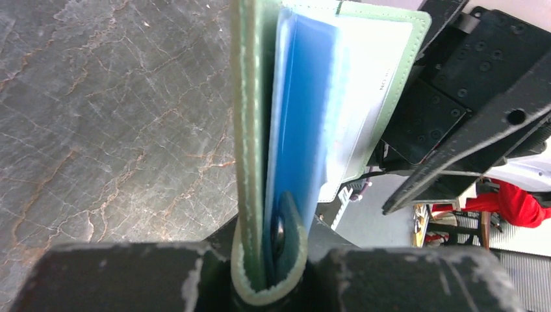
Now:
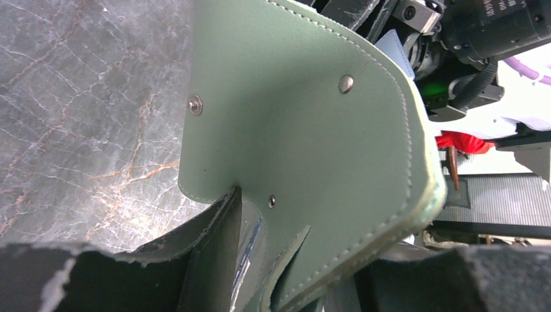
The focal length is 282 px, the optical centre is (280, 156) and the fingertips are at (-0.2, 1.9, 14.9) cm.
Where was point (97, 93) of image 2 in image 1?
[203, 90]
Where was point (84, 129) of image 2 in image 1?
[190, 116]
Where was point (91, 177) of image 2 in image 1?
[186, 154]
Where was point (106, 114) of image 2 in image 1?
[206, 108]
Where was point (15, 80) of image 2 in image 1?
[157, 69]
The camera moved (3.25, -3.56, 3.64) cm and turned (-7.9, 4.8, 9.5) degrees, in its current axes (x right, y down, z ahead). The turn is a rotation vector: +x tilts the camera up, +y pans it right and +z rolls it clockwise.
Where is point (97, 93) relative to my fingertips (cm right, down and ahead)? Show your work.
In image 1: (203, 90)
Lens distortion: small
Without the rotation = (203, 90) rotated by (7.9, -4.8, -9.5) degrees = (159, 62)
Parallax in x = 159 - 97 = 62 px
Pixels from centre = 159 - 280 = -121 px
Depth = (focal length * move right - pixels from centre * move ahead) / parallax = (282 * 3.25 - (-121) * 3.64) / 62 = (916.5 - (-440.44)) / 62 = 1356.94 / 62 = 21.9 cm
Right of the camera: about -14.4 cm
Down from the camera: about -5.0 cm
Offset = (right, down, depth) - fingertips = (-14.4, -5.0, 21.9) - (-0.2, 1.9, 14.9) = (-14.2, -6.9, 7.0) cm
If I closed now, would that point be between the fingertips? no
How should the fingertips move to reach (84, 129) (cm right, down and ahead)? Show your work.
In image 1: (190, 116)
Lens distortion: small
Without the rotation = (190, 116) rotated by (7.9, -4.8, -9.5) degrees = (151, 92)
Parallax in x = 151 - 84 = 67 px
Pixels from centre = 151 - 280 = -129 px
Depth = (focal length * move right - pixels from centre * move ahead) / parallax = (282 * 3.25 - (-129) * 3.64) / 67 = (916.5 - (-469.56)) / 67 = 1386.06 / 67 = 20.7 cm
Right of the camera = (x - centre x) * depth / focal length = (84 - 280) * 20.7 / 282 = -14.4 cm
Down from the camera = (y - centre y) * depth / focal length = (129 - 156) * 20.7 / 282 = -2.0 cm
Offset = (right, down, depth) - fingertips = (-14.4, -2.0, 20.7) - (-0.2, 1.9, 14.9) = (-14.2, -3.9, 5.8) cm
If I closed now, would that point be between the fingertips? no
